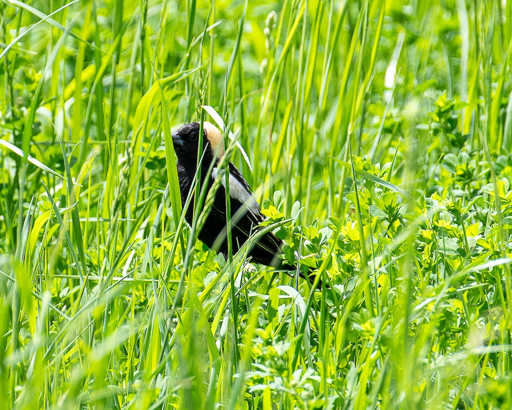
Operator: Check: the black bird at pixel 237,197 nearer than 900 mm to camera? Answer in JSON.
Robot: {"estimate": true}
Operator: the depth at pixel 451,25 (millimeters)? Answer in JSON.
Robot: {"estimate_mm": 789}
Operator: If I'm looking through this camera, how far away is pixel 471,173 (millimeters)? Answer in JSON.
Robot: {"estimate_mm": 524}
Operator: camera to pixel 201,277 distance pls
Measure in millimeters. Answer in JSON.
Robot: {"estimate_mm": 474}
